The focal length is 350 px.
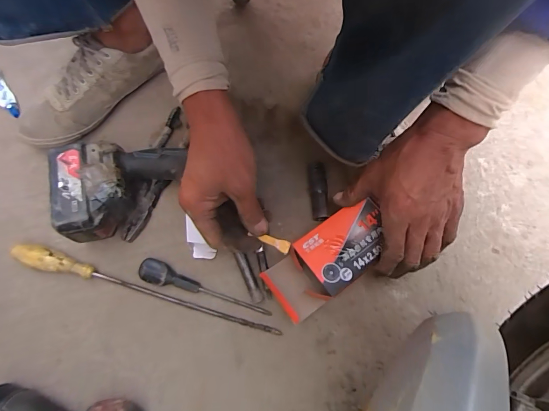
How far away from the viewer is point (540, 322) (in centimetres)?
30.5

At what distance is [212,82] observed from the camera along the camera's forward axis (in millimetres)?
317

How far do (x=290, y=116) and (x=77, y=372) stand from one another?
0.443 m

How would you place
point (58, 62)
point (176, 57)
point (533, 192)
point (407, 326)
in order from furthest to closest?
1. point (58, 62)
2. point (533, 192)
3. point (407, 326)
4. point (176, 57)

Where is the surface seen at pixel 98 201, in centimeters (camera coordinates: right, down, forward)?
(-20.7, -0.4, 40.5)

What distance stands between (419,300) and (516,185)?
209 mm

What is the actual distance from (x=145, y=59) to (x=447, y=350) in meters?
0.494

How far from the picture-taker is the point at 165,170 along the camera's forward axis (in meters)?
0.449

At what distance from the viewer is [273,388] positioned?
1.399 ft

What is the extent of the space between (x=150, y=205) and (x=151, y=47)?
8.74 inches

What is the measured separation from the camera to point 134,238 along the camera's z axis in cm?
46.9

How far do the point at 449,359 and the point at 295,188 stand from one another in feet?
1.082

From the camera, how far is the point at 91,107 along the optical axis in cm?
48.4

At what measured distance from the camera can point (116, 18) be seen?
16.77 inches

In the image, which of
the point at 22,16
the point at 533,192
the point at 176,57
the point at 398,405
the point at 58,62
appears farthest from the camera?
the point at 58,62

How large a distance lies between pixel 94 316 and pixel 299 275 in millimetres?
268

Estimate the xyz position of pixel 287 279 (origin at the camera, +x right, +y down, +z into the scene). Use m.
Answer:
(0.016, 0.094, 0.448)

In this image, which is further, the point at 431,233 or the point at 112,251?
the point at 112,251

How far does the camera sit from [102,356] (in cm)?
43.0

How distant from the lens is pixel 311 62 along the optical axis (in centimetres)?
55.8

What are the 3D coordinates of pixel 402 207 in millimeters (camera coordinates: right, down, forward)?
(127, 2, 353)

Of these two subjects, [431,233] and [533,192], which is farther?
[533,192]

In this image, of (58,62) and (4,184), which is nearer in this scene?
(4,184)
